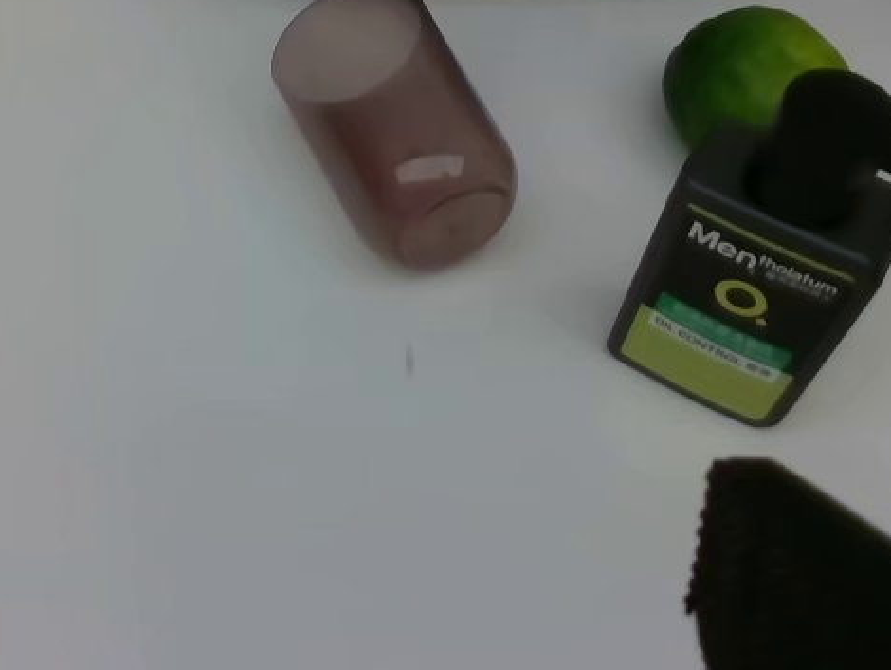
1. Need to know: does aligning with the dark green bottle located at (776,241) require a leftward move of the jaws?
No.
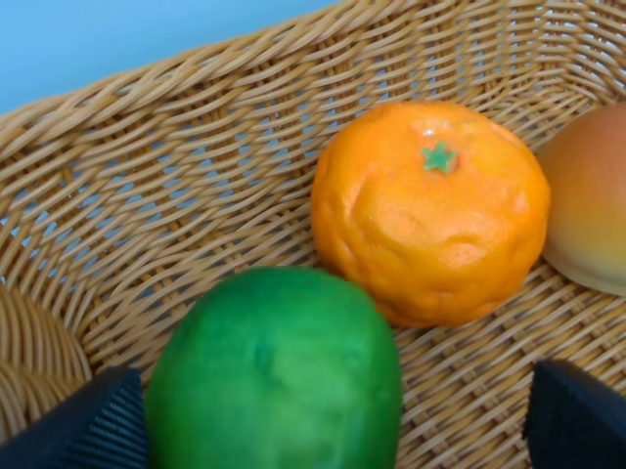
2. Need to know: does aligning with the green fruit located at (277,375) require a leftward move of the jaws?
Yes.
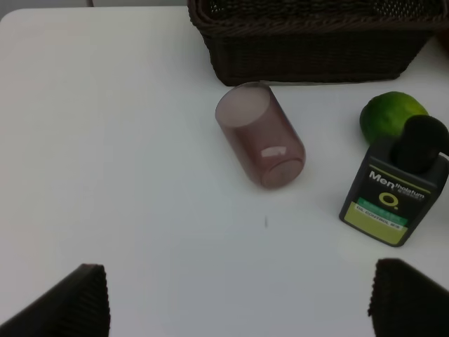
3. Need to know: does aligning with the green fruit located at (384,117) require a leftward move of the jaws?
No.
